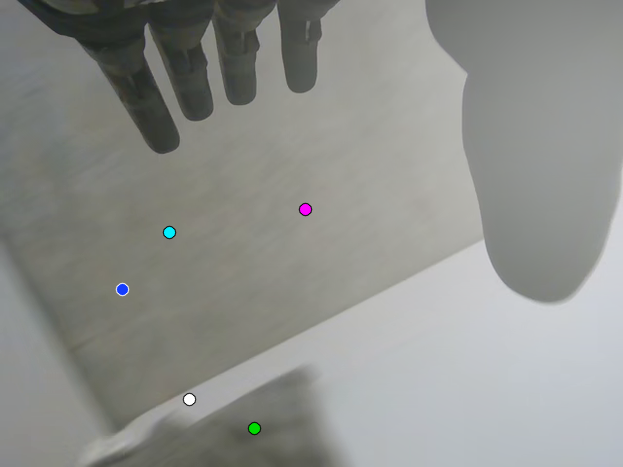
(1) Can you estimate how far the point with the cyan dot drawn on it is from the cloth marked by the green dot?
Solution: 31.0 cm.
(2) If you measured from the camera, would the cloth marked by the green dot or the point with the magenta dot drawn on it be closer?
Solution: The cloth marked by the green dot.
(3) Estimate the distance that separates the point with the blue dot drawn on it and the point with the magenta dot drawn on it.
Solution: 29.8 cm.
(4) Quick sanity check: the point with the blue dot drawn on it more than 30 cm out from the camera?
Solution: Yes.
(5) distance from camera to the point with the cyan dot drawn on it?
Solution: 56.2 cm.
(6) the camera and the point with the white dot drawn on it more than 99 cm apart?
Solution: No.
